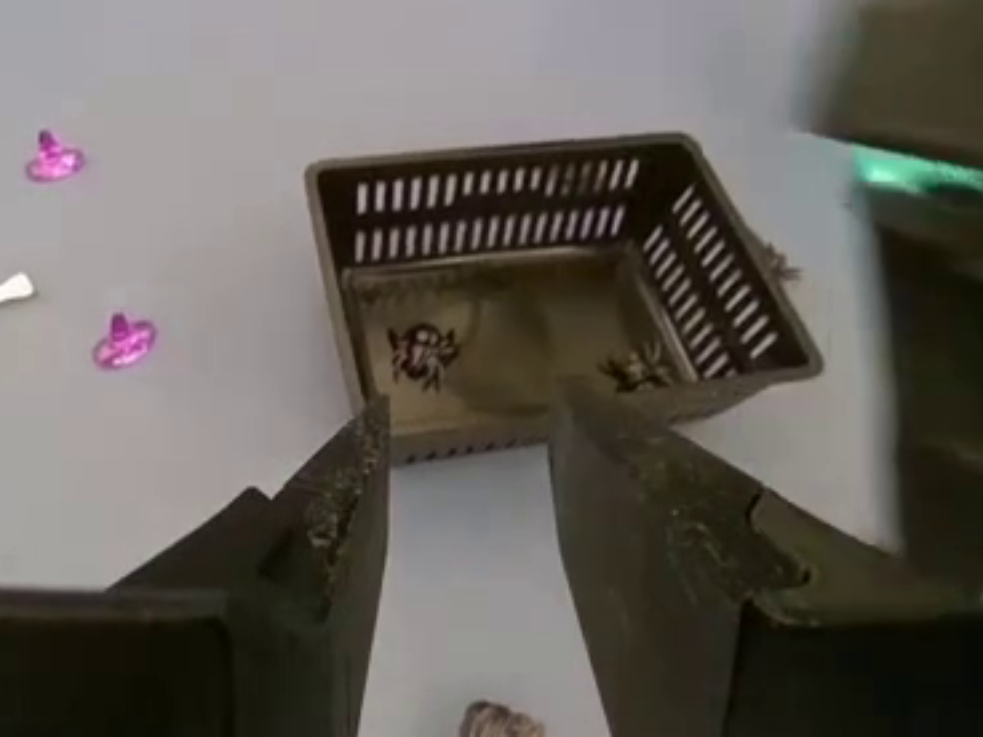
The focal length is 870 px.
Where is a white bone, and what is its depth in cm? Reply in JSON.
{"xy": [20, 287], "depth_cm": 33.1}
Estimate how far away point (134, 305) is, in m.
0.333
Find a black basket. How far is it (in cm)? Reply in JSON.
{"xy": [535, 265], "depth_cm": 35.9}
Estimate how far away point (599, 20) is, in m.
0.472
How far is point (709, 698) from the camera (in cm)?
6.4
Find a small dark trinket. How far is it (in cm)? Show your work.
Location: (423, 348)
Opposite edges: (394, 362), (458, 353)
Apparent span = √((458 - 394)² + (362 - 353)²) = 65 px
True span ≈ 2.5 cm
Depth = focal length · true span / apparent span = 870 · 2.5 / 65 = 33.5 cm
